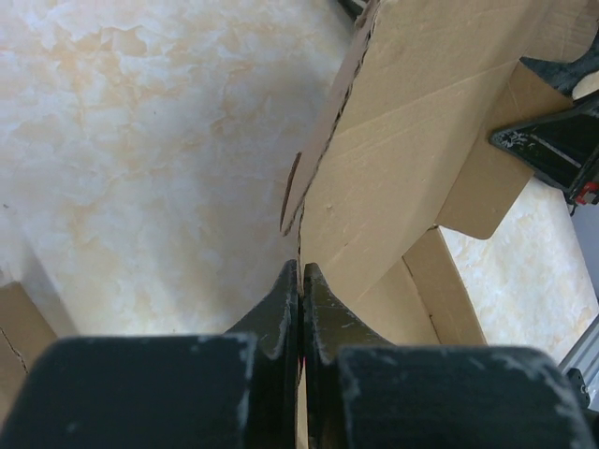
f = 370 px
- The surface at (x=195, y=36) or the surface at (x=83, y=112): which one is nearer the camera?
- The closer one is the surface at (x=83, y=112).
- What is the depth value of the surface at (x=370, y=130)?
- Looks like 0.162 meters.
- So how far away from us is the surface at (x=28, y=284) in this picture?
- 0.272 meters.
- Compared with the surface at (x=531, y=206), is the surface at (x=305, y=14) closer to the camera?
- yes
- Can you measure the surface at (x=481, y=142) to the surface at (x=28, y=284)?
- It comes to 0.387 meters.
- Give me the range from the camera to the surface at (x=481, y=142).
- Roughly 0.322 meters.
